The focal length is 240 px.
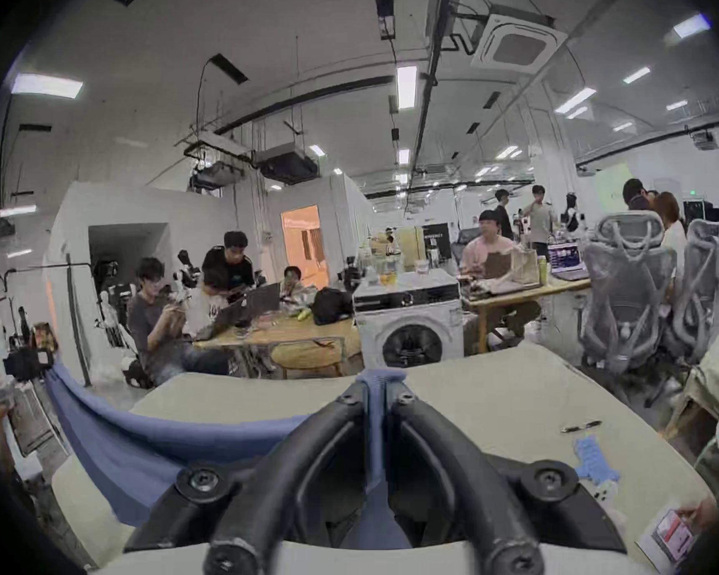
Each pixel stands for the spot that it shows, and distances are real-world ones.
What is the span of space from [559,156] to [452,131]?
422.1cm

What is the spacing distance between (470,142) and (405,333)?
8.925 meters

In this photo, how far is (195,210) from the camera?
4.472 meters

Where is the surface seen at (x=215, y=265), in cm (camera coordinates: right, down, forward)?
(-129.2, -18.6, 187.6)

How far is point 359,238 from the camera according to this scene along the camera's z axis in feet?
21.828

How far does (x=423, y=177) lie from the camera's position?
7421 millimetres

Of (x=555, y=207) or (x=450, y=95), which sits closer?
(x=555, y=207)

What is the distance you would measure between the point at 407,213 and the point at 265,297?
23.167 ft

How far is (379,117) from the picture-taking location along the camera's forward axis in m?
6.161

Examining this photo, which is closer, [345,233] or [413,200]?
[345,233]

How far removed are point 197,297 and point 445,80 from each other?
693.9 cm

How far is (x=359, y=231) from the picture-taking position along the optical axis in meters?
6.742

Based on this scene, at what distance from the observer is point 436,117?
20.197 feet

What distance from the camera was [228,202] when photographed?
5.489 metres

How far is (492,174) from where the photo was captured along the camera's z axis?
6.847 meters

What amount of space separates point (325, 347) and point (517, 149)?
753.4 centimetres

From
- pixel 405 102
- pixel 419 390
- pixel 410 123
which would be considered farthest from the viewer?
pixel 410 123

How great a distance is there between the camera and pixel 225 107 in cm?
397.3

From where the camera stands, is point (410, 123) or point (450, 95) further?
point (410, 123)

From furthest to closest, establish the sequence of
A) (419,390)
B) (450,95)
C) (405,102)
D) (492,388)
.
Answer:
(450,95) → (405,102) → (419,390) → (492,388)

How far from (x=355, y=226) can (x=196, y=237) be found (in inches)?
162.03

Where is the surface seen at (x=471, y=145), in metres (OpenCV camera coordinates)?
(4.082, -5.288, 7.071)

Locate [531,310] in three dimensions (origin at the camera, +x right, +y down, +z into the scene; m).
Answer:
(1.428, 0.204, 1.628)
